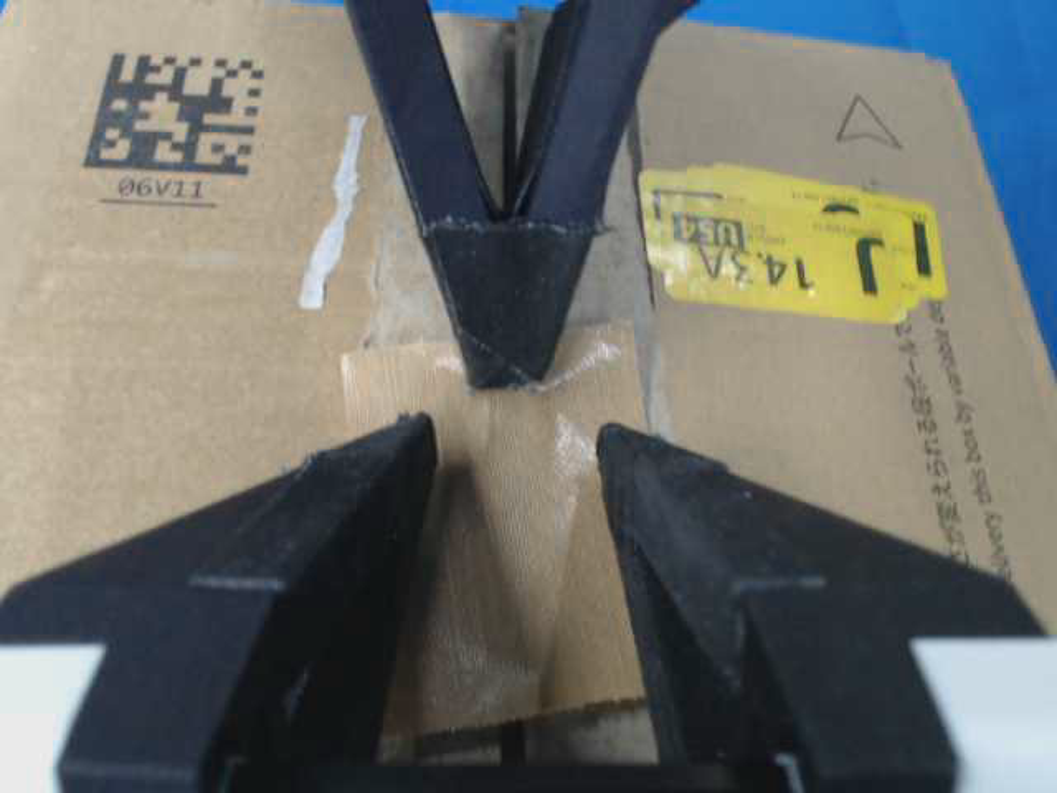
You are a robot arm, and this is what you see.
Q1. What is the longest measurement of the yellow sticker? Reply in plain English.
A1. Roughly 6.0 centimeters at its longest.

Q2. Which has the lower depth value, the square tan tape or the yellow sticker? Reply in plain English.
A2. It looks like the square tan tape is nearer.

